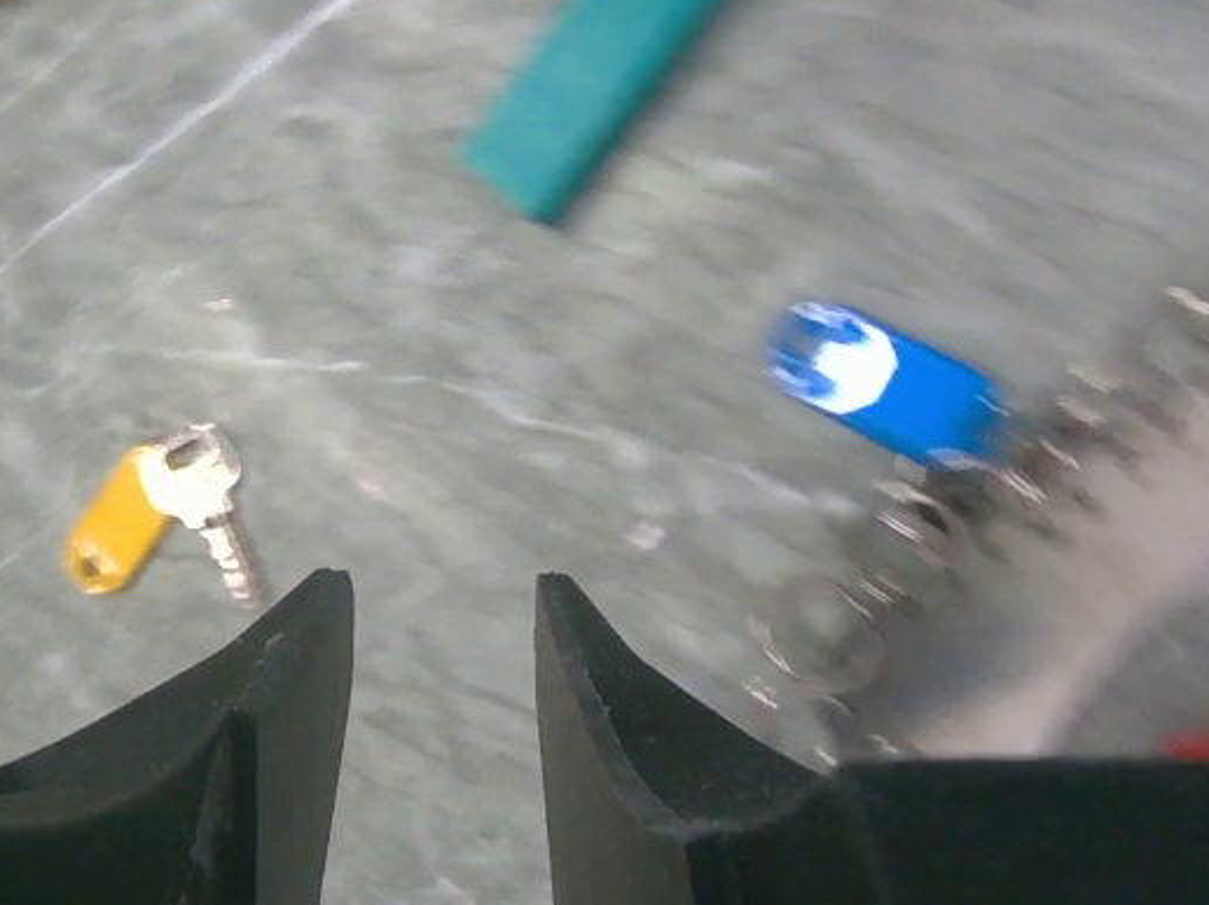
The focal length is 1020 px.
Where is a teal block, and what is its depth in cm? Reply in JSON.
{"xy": [634, 17], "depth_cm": 21.8}
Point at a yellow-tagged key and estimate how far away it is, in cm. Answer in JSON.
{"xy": [118, 532], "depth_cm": 28.7}
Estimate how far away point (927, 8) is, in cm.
21.0
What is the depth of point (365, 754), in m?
0.27
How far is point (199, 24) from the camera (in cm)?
27.2
